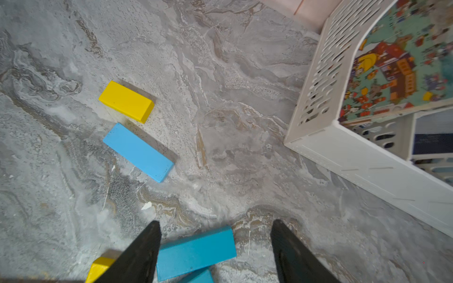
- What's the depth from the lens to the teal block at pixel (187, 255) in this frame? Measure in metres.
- around 0.180 metres
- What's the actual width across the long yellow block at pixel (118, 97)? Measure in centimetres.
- around 3.2 centimetres
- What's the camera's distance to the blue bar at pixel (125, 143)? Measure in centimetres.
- around 19.8 centimetres
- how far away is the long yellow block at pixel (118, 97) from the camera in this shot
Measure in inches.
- around 8.2 inches
